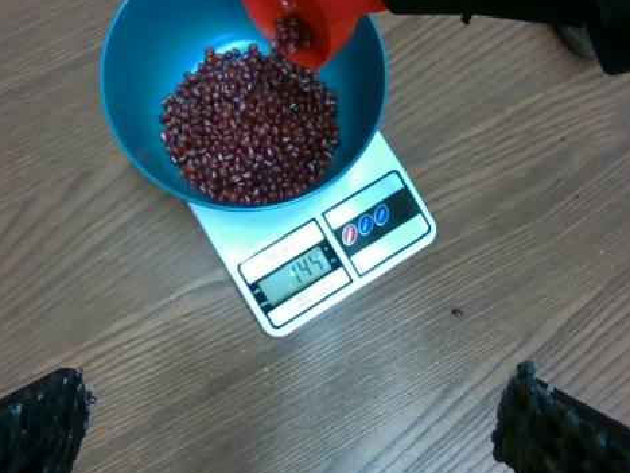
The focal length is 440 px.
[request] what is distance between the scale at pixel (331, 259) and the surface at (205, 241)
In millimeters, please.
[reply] The Euclidean distance from the scale at pixel (331, 259) to the surface at (205, 241) measures 99 mm.
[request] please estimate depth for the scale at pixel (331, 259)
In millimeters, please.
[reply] The camera sees the scale at pixel (331, 259) at a depth of 325 mm.
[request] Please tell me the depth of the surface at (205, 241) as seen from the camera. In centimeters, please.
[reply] Along the camera's viewing axis, the surface at (205, 241) is 33.6 cm out.
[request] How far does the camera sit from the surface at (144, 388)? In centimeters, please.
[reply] The surface at (144, 388) sits 31.5 cm from the camera.
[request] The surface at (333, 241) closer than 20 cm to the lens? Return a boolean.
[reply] False
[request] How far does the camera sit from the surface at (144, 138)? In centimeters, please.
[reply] The surface at (144, 138) is at a depth of 27.9 cm.
